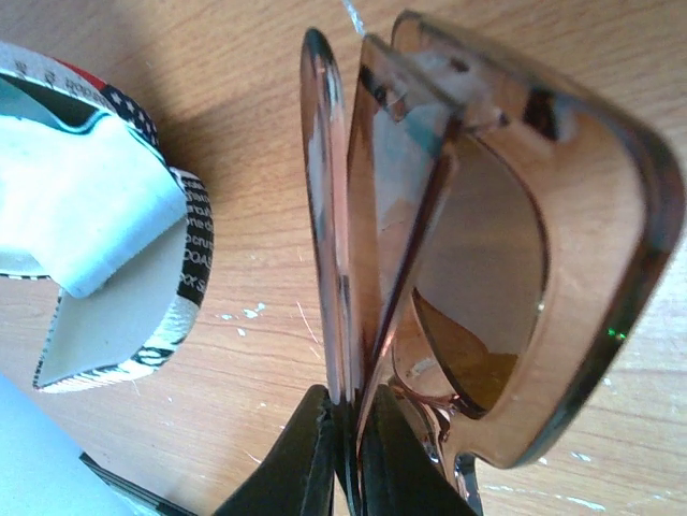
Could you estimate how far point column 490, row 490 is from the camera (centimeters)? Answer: approximately 16.2 centimeters
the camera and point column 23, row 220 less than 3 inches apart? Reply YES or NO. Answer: NO
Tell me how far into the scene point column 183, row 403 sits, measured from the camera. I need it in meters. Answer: approximately 0.269 meters
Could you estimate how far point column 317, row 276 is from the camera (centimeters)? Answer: approximately 13.1 centimeters
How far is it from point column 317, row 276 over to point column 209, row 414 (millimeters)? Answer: approximately 174 millimeters
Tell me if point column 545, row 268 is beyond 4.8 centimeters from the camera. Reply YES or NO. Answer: YES
